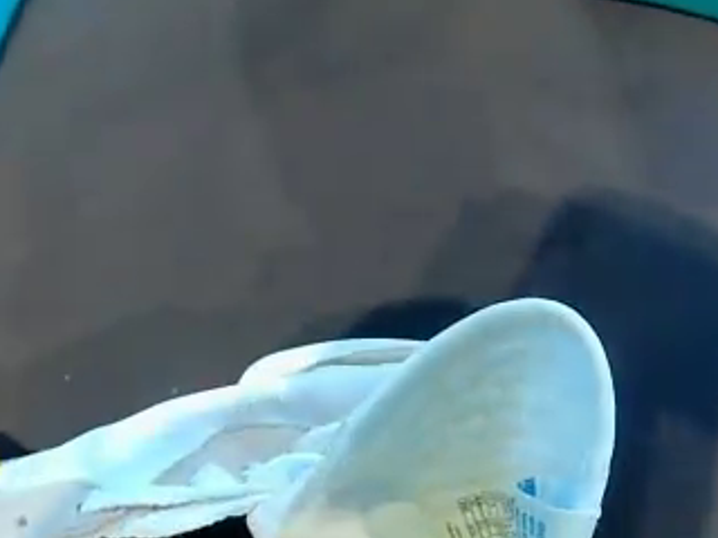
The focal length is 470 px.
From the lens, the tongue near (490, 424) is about 0.104 m away.
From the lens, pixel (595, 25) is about 0.224 m away.
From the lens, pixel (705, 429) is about 0.164 m away.
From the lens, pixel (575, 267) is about 0.186 m away.
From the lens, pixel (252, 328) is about 0.188 m away.
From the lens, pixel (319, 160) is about 0.205 m away.
